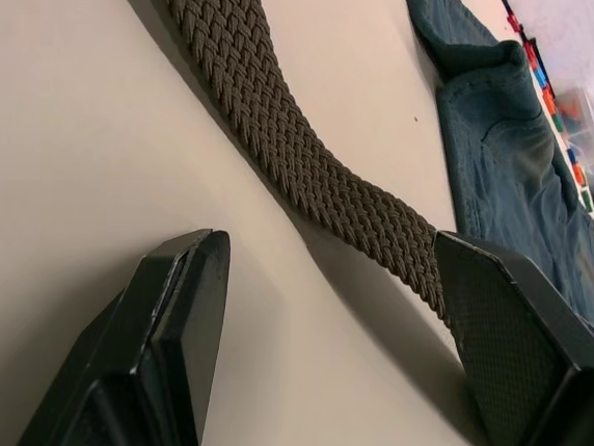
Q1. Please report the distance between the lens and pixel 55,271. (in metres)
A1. 0.080 metres

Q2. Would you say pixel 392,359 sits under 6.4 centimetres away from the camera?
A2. no

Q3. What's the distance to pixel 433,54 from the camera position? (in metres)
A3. 0.291 metres

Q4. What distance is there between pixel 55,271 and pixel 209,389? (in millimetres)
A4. 38 millimetres

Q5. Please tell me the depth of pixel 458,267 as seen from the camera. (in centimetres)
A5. 8.5 centimetres

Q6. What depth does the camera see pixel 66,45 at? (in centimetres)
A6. 9.6 centimetres

